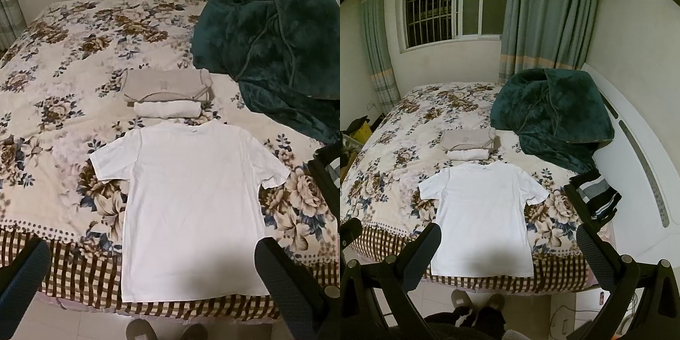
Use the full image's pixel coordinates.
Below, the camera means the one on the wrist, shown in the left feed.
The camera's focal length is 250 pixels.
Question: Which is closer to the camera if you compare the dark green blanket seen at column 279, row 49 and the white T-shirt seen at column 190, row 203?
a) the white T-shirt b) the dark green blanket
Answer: a)

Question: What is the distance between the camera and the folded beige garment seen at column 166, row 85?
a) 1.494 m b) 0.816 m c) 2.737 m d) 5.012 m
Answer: b)

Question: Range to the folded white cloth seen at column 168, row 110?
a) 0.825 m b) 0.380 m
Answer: a)

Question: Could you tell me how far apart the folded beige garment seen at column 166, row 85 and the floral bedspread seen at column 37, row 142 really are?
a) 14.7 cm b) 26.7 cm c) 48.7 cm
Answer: c)

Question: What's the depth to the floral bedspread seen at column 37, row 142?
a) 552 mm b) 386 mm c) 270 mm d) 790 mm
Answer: d)

